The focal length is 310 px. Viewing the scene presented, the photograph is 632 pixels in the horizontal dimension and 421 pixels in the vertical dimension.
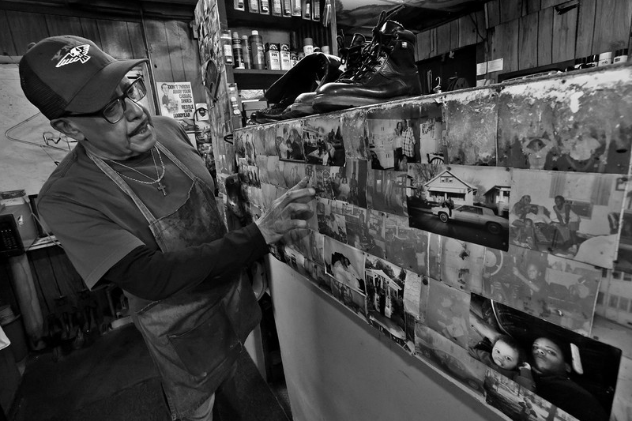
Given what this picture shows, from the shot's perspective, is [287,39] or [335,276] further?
[287,39]

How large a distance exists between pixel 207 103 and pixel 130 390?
2359mm

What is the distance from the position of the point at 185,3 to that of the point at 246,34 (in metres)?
0.92

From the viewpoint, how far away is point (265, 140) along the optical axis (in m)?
1.15

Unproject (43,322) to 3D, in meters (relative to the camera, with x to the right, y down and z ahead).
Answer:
(-2.37, 0.97, 2.71)

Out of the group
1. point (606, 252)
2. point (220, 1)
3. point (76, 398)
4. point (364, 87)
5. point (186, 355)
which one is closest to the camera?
point (606, 252)

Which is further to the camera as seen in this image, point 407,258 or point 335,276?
point 335,276

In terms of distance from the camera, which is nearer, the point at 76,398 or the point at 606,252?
the point at 606,252

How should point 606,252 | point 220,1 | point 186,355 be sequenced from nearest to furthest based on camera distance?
point 606,252
point 186,355
point 220,1

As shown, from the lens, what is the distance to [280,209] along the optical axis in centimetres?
93

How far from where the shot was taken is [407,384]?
0.82 meters

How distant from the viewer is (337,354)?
111 cm

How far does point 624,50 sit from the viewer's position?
2757mm

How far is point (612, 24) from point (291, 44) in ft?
9.28

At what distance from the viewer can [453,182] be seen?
1.63 feet

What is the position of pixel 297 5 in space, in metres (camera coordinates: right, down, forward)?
(-0.13, -1.42, 2.16)

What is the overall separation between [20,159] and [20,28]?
1.02 m

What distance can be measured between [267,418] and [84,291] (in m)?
2.18

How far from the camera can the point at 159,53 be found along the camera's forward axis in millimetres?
2796

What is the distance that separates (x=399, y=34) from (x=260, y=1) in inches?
61.5

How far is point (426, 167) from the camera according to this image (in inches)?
21.3

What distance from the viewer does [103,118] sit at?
3.19ft

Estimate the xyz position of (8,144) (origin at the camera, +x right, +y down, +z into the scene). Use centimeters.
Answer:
(-251, -54, 253)
